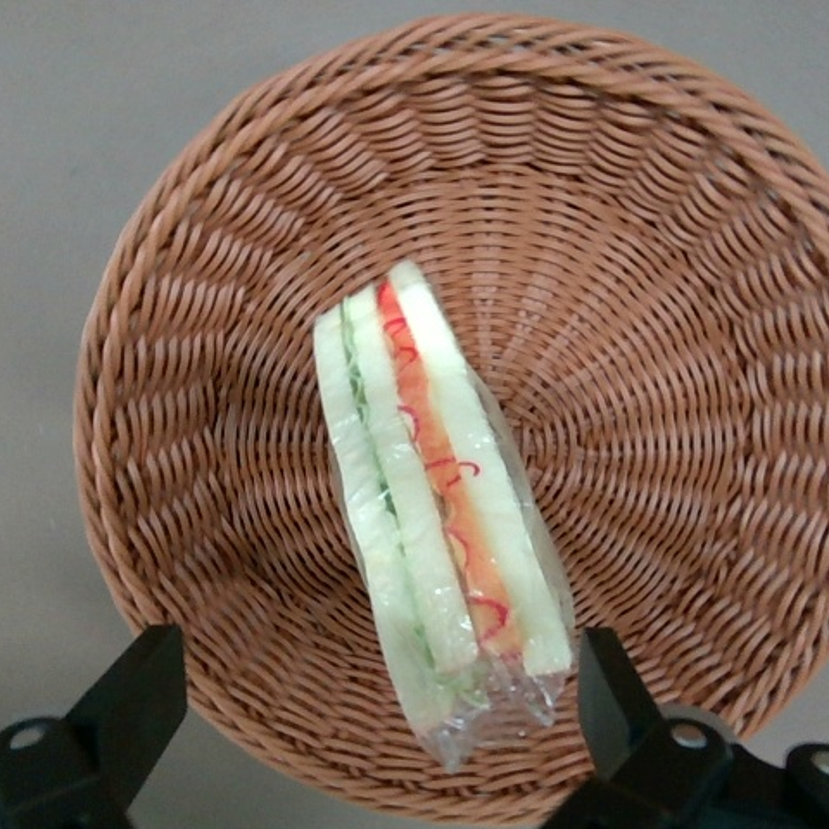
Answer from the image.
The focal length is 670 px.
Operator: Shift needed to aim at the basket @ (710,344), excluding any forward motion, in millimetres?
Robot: 122 right; 66 up
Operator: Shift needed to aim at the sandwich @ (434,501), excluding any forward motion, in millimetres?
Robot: 12 right; 23 up
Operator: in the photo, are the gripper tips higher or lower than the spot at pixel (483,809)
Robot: higher
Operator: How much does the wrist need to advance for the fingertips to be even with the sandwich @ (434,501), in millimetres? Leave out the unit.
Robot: 39
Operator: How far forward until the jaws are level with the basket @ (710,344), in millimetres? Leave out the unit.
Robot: 114
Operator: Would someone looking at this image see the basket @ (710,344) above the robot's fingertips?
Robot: yes
